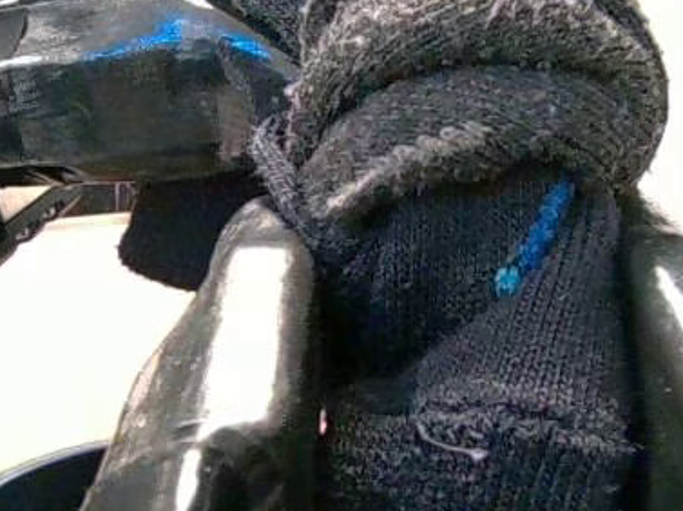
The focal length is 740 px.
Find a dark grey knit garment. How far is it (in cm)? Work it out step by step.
Pixel: (480, 91)
Opposite edges: (283, 211), (617, 237)
Apparent size = sqrt((617 - 283)^2 + (237 - 211)^2) = 335 px
True size ≈ 3.5 cm
Depth = focal length * true size / apparent size = 740 * 3.5 / 335 = 7.7 cm
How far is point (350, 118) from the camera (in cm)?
7.8
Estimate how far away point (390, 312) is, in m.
0.074
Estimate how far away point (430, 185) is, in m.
0.074
